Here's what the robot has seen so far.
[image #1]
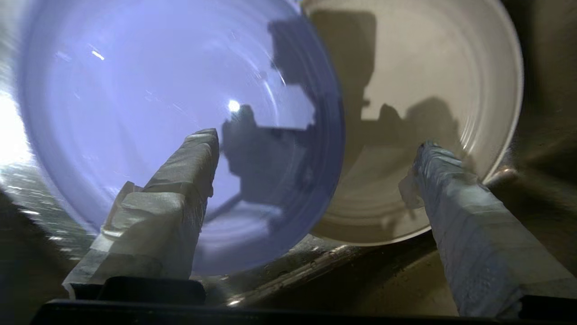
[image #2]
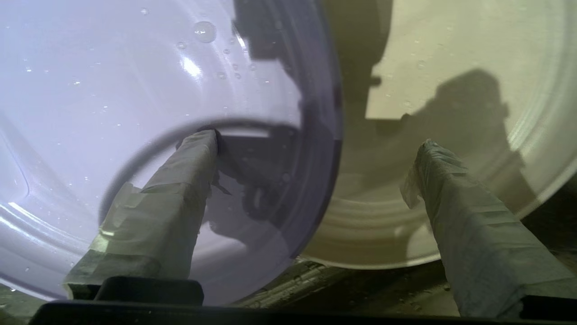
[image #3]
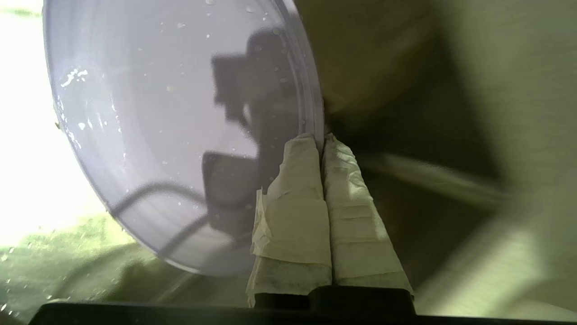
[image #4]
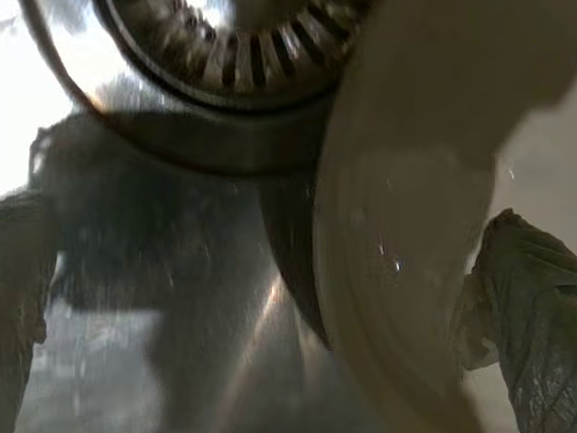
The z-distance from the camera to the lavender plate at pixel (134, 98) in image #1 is 0.210 metres.
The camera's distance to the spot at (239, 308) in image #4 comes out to 0.203 metres.
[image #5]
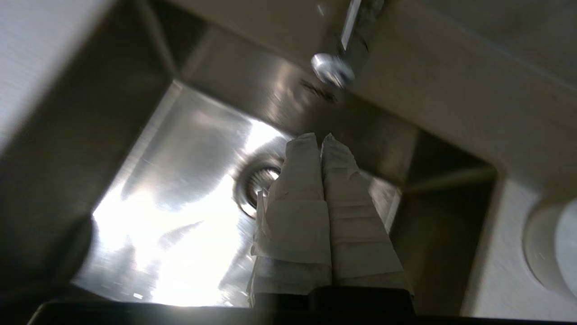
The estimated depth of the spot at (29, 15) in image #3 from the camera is 0.259 metres.
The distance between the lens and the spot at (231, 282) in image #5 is 0.494 metres.
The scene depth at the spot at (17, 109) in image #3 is 0.268 metres.
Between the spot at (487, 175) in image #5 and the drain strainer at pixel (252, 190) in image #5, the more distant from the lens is the drain strainer at pixel (252, 190) in image #5.
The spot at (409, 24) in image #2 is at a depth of 0.147 metres.
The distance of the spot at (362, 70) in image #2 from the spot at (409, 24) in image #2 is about 0.031 metres.
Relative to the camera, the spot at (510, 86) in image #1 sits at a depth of 0.224 metres.
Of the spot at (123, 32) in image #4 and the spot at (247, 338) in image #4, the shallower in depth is the spot at (123, 32) in image #4.
